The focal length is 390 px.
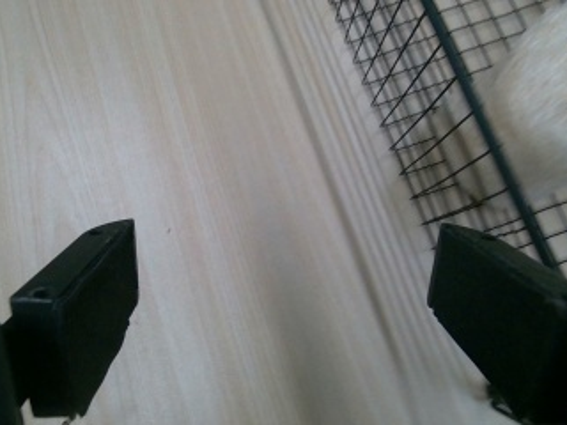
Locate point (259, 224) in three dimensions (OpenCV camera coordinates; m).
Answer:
(-0.013, 0.006, 0.195)

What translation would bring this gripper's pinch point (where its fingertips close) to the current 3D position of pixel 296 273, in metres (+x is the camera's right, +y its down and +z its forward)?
(0.008, 0.024, 0.079)

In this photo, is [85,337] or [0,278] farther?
[0,278]

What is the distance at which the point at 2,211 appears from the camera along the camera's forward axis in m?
0.189

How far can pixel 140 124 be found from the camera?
0.202 metres

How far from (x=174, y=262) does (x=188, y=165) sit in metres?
0.051

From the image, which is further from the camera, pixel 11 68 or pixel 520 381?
pixel 11 68

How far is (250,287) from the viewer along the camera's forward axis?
18.9 cm

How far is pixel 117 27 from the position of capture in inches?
8.34

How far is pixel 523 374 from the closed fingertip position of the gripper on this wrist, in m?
0.064

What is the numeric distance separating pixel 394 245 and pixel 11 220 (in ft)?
0.648

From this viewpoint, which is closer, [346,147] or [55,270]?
[55,270]

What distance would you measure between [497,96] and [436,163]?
0.213 ft

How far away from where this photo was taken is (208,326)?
0.185 metres

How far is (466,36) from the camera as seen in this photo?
21.9cm

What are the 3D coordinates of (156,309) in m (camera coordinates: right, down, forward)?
(-0.063, 0.048, 0.185)

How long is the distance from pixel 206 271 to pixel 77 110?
11.5cm

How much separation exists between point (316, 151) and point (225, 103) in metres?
0.055

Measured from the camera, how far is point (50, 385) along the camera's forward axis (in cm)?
6.2

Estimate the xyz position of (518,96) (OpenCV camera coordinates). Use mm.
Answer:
(76, -38, 133)

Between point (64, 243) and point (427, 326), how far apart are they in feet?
0.606

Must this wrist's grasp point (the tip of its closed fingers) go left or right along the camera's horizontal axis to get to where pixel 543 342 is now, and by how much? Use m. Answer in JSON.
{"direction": "right", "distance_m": 0.045}

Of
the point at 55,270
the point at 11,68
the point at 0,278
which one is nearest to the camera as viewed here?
the point at 55,270

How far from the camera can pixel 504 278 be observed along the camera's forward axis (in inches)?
3.02

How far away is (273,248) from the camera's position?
0.634 feet

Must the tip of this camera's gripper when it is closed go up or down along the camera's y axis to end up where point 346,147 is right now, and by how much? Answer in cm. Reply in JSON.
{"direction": "up", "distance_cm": 4.0}

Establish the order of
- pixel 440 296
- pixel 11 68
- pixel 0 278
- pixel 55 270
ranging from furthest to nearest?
pixel 11 68 > pixel 0 278 > pixel 440 296 > pixel 55 270
